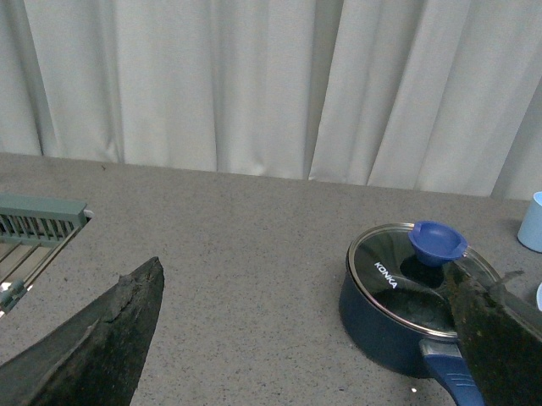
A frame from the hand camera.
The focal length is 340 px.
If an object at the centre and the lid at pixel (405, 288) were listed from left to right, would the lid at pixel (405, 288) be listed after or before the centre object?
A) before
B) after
B)
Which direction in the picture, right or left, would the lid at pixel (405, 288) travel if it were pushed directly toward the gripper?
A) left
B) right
A)
